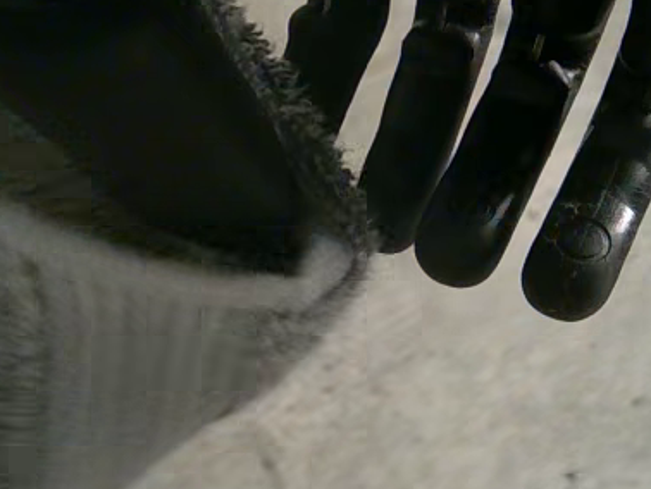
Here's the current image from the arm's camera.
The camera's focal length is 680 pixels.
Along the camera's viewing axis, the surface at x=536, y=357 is 69 centimeters out.
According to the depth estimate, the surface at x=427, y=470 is 61 centimeters from the camera.
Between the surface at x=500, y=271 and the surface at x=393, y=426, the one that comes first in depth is the surface at x=393, y=426.
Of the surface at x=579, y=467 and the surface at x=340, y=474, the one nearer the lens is the surface at x=340, y=474.
